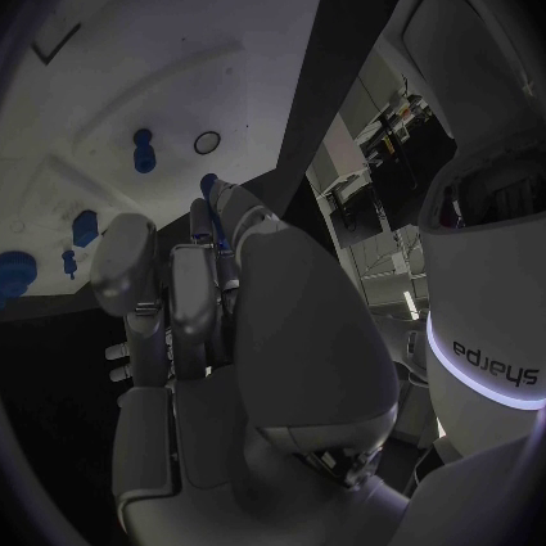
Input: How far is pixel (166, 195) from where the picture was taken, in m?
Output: 0.146 meters.
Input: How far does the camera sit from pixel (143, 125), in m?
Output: 0.069 meters.
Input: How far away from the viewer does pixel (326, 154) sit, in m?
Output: 1.135 meters.
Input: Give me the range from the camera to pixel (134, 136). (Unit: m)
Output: 0.070 meters.
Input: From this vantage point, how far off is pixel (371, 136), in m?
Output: 0.855 meters.
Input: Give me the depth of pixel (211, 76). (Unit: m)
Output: 0.069 meters.
